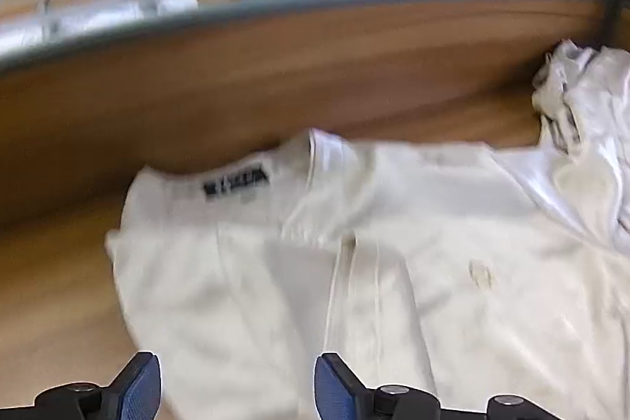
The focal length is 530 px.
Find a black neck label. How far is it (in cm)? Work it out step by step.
Location: (246, 177)
Edge pixels: (202, 190), (265, 173)
Size in the image = sqrt((265 - 202)^2 + (190 - 173)^2) = 65 px
Real size: about 5.3 cm
Depth = focal length * real size / size in the image = 530 * 5.3 / 65 = 43.2 cm
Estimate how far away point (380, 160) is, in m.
0.427
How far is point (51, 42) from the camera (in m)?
0.305
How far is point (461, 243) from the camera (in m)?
0.387
